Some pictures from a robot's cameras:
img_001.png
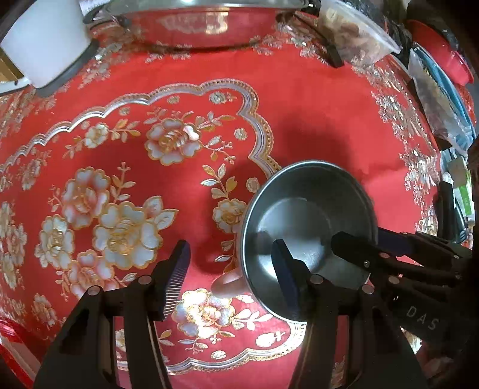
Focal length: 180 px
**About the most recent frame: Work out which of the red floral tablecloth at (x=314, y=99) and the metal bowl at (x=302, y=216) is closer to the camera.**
metal bowl

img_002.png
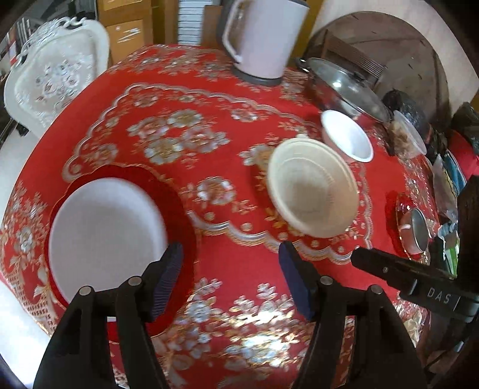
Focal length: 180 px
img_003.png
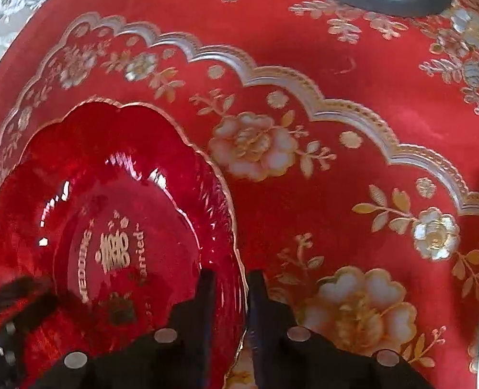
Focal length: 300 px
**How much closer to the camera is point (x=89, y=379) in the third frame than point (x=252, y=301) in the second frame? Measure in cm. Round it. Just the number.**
14

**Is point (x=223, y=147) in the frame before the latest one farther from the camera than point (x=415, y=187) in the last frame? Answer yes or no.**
Yes.

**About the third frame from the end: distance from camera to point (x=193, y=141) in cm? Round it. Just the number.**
15

